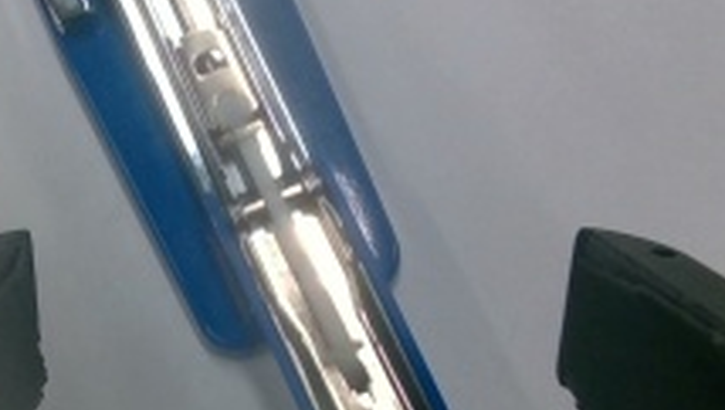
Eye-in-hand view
| the surface at (303, 249) camera distance (centimeters) | 14.1 |
| distance from the surface at (330, 93) to the surface at (174, 208) (centimeters) | 4.5 |
| depth at the surface at (174, 208) (centimeters) | 15.9 |
| nearest to cam (the surface at (330, 93)|the surface at (682, 1)) | surface at (330, 93) |
| more distant: the surface at (228, 337) or the surface at (387, 127) | surface at (387, 127) |
| camera range to the surface at (702, 8) (centimeters) | 20.2 |
